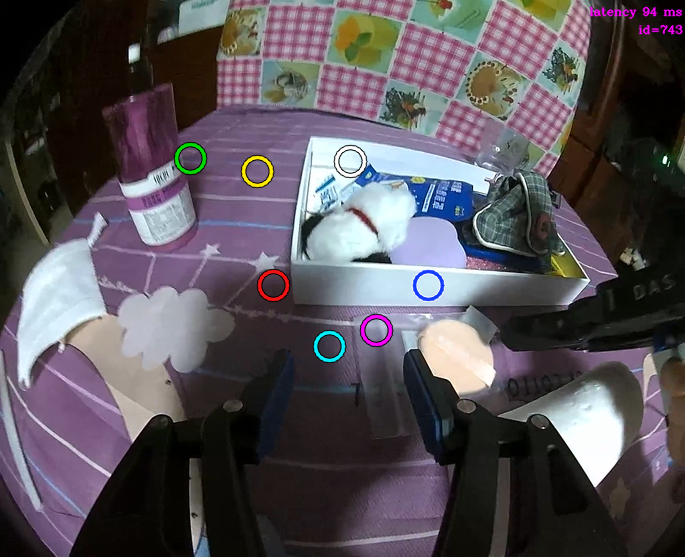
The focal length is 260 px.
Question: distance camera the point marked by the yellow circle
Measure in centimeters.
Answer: 28.1

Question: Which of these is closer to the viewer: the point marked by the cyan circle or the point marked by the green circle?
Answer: point marked by the cyan circle

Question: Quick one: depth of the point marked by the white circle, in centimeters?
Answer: 28.0

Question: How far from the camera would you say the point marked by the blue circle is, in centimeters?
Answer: 16.0

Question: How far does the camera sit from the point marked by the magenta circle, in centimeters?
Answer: 17.0

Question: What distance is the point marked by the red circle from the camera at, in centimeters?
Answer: 18.2

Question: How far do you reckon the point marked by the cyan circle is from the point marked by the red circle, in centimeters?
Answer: 6.0

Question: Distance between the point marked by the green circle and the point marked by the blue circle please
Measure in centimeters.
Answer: 36.5

